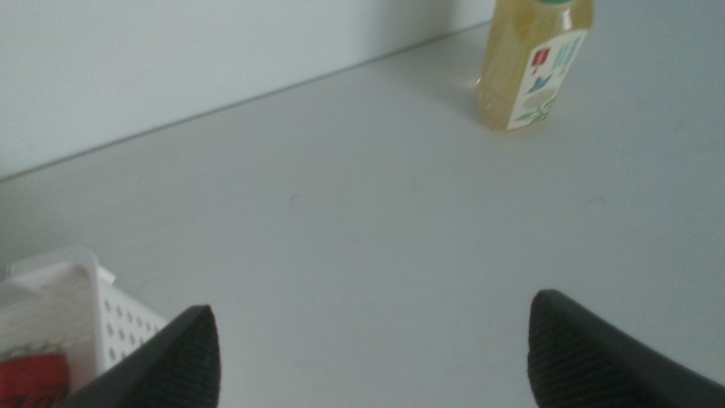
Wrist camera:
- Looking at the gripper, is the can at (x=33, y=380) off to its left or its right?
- left
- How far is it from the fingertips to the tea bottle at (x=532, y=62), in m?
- 0.310 metres
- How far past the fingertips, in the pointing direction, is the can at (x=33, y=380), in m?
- 0.185 metres
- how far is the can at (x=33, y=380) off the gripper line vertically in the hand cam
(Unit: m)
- down by 0.166 metres
